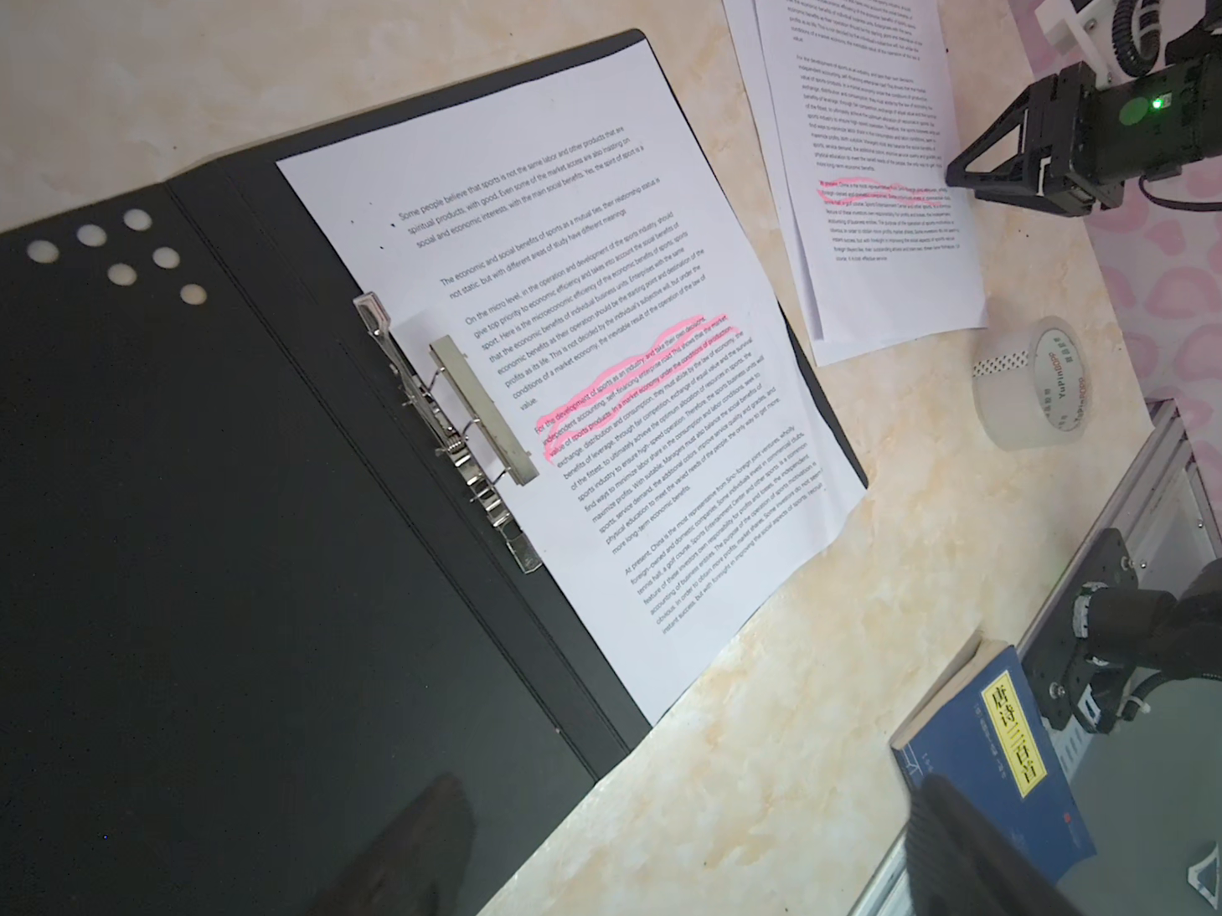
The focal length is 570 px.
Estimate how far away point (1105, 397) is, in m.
0.587
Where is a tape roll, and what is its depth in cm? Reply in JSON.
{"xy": [1035, 383], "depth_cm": 43.9}
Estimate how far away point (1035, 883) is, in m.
0.068
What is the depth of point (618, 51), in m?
0.325
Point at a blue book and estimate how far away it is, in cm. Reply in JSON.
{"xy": [1010, 747], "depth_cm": 43.1}
